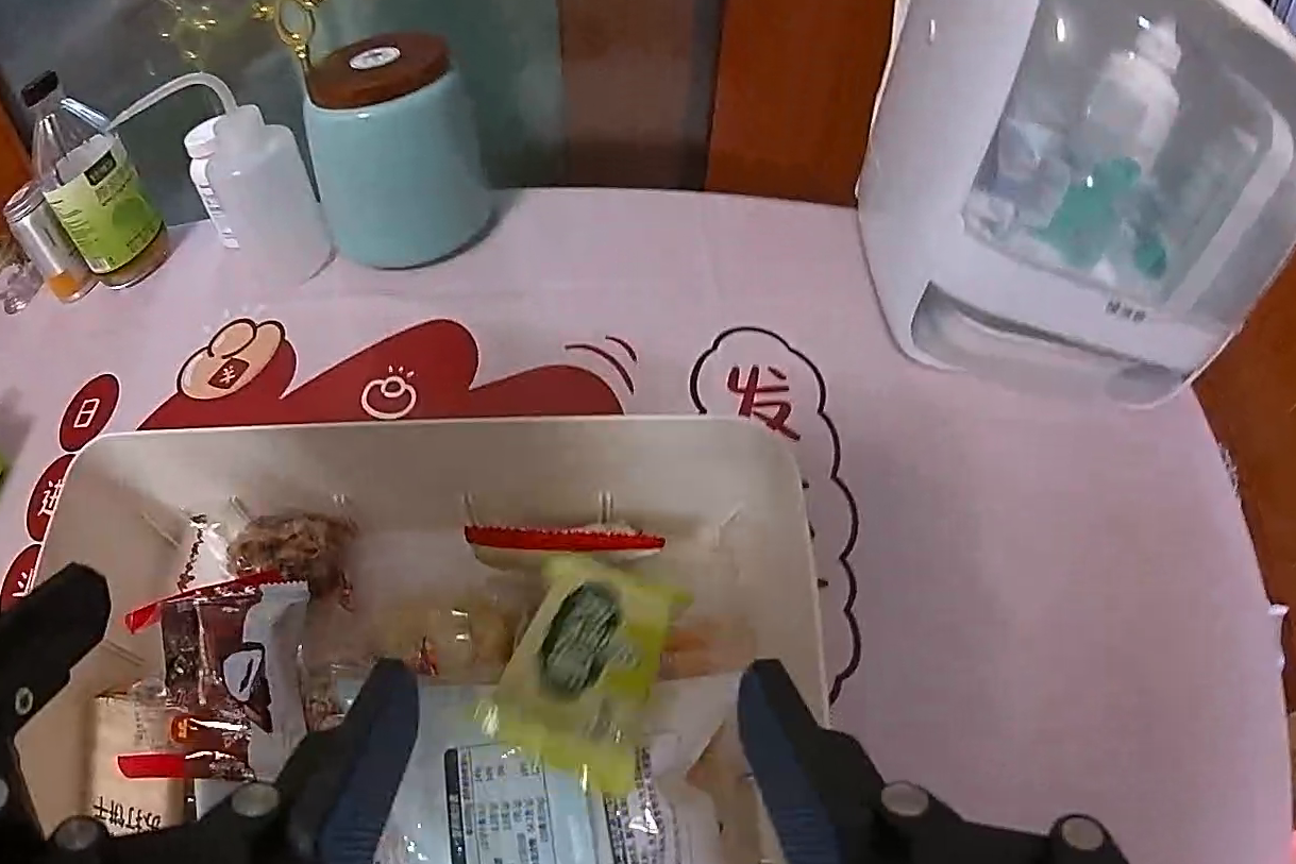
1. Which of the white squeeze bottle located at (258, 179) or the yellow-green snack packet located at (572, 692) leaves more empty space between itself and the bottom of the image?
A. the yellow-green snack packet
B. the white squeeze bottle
B
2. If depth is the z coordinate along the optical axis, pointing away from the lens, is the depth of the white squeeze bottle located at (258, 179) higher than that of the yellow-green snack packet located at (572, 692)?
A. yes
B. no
A
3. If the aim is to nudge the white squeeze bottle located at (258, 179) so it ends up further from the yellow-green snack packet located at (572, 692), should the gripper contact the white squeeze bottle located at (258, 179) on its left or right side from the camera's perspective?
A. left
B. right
B
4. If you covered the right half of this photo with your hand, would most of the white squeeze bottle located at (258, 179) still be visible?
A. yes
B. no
A
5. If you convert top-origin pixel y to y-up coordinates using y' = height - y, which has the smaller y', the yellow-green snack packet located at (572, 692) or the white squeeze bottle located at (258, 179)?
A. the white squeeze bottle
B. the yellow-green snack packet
B
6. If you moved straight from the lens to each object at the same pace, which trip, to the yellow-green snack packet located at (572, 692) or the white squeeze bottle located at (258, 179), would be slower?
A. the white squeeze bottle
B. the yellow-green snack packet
A
